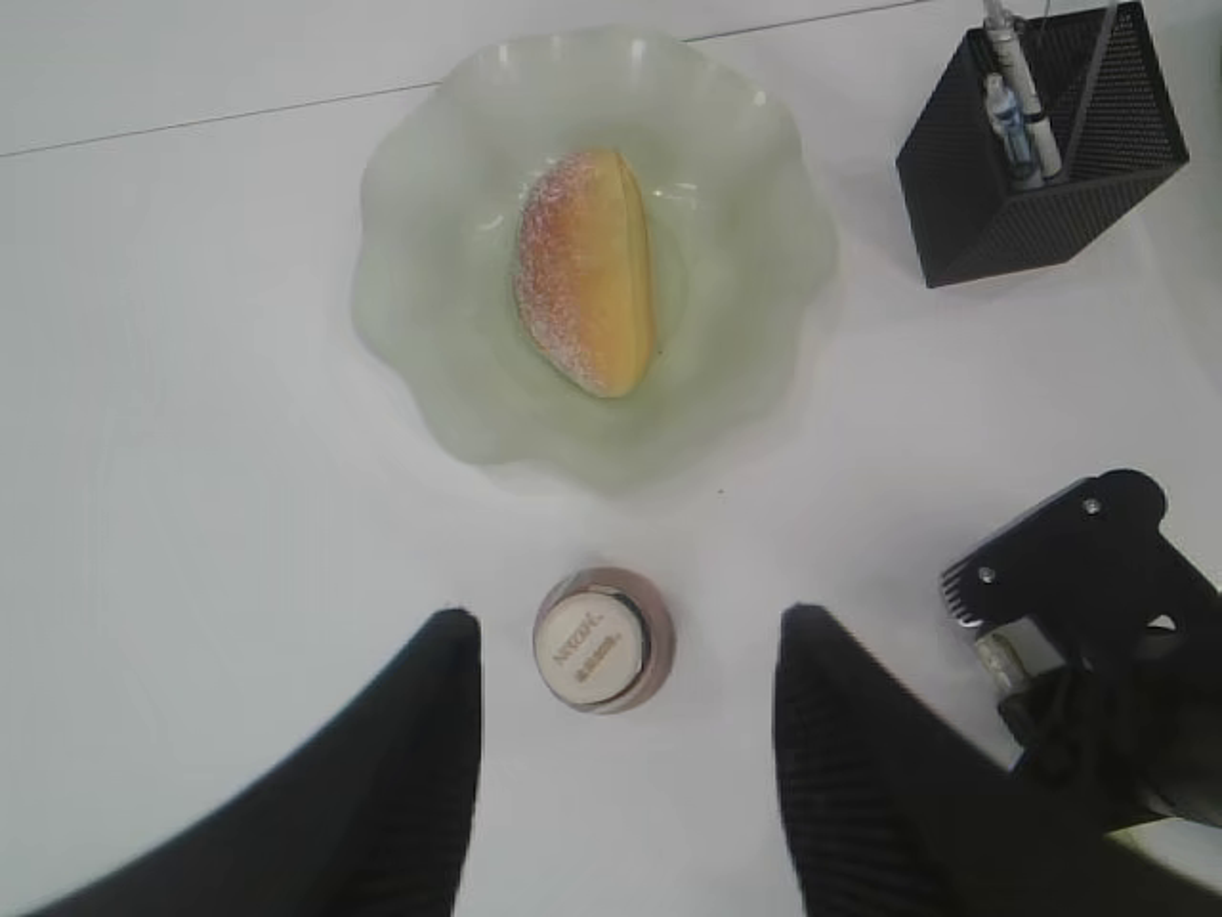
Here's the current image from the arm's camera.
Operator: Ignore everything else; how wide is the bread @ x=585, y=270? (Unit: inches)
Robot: ~2.5 in.
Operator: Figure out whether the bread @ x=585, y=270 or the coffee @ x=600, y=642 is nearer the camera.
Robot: The coffee.
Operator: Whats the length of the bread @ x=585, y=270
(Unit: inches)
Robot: ~4.5 in.
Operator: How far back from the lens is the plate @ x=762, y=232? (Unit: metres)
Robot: ~0.448 m.
